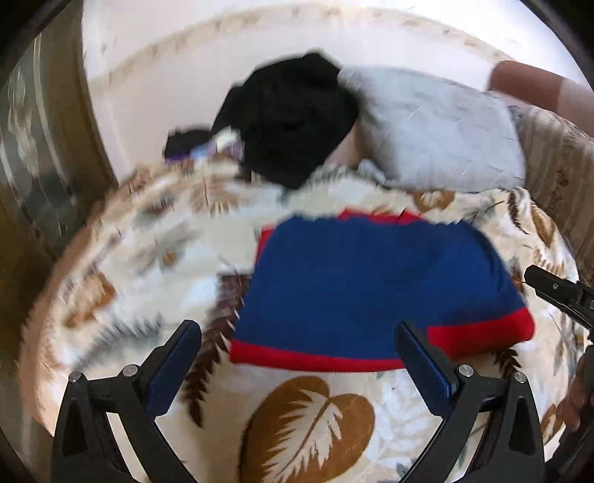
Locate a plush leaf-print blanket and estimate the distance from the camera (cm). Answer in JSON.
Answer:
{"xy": [308, 416], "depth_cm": 18.1}

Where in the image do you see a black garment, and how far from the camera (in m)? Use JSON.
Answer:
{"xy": [293, 115], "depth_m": 0.498}

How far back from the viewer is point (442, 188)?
43.0 cm

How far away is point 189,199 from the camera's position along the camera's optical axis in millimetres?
473

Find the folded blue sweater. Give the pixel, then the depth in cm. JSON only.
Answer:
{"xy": [364, 282], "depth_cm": 26.5}

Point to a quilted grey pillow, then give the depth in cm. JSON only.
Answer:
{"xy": [438, 130], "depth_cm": 40.7}

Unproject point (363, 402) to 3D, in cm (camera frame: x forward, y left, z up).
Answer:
(18.6, -6.6, -14.5)

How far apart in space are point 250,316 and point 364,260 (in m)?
0.157

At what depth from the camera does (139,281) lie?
315 mm

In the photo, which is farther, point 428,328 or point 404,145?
point 404,145

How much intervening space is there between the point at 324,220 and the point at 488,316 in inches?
11.15

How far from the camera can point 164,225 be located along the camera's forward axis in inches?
16.55

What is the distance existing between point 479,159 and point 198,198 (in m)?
0.699

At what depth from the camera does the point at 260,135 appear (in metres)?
0.525

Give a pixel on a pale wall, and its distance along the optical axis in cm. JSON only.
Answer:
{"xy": [156, 93], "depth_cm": 66.5}

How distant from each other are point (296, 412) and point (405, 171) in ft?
1.535

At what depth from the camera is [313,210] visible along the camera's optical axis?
0.427m

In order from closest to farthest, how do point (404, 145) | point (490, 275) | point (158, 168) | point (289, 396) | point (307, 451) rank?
point (307, 451), point (289, 396), point (490, 275), point (404, 145), point (158, 168)

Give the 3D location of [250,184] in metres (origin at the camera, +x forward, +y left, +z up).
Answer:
(0.512, 0.108, 0.170)

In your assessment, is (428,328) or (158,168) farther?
(158,168)

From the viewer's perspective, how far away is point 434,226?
1.117 ft

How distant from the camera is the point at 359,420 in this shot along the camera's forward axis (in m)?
0.173
